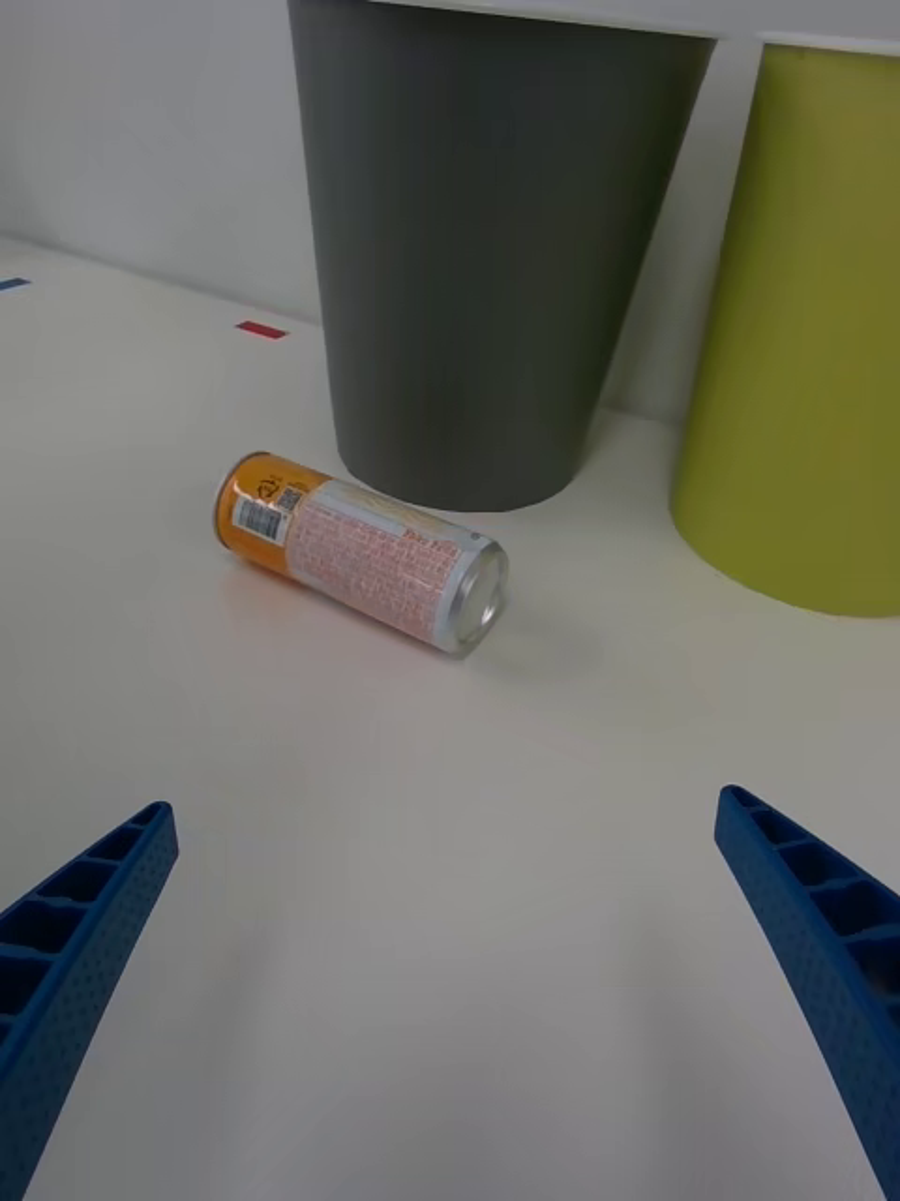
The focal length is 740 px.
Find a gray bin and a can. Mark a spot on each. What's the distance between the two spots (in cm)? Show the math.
Gray bin: at (482, 239), depth ≈ 31.9 cm
Can: at (445, 586), depth ≈ 29.9 cm
Offset in the image plane ≈ 15.3 cm
Depth offset = 31.9 - 29.9 = 2.0 cm
Distance = √(offset in the image plane² + depth offset²) = √(15.3² + 2.0²) = 15.4 cm
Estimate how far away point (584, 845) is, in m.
0.262
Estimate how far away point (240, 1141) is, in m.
0.187
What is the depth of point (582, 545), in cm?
41.0
